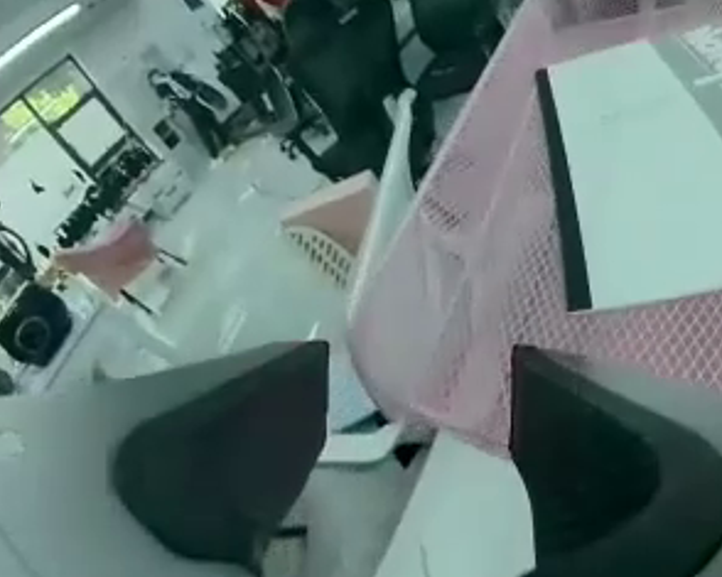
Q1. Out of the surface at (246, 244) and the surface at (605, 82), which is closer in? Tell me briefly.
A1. That would be the surface at (605, 82).

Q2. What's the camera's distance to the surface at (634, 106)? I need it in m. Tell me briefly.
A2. Close to 0.15 metres.

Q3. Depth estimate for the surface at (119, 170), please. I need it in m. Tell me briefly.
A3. It's about 4.26 metres away.

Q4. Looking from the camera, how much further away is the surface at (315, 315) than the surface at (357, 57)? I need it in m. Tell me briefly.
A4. Looks like 0.76 metres.

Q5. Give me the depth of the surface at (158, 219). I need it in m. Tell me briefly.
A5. Maybe 4.84 metres.

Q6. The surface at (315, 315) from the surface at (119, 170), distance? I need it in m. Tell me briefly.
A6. Best guess: 4.02 metres.

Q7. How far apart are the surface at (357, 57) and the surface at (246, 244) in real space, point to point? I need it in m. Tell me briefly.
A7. Straight line: 1.99 metres.

